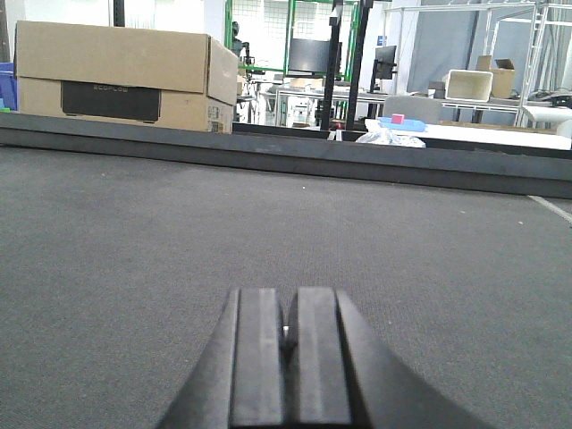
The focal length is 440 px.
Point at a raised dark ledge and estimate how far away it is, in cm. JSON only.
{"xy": [358, 164], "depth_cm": 96.9}
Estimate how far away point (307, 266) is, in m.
0.550
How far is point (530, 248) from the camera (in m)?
0.651
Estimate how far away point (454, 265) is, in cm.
57.8
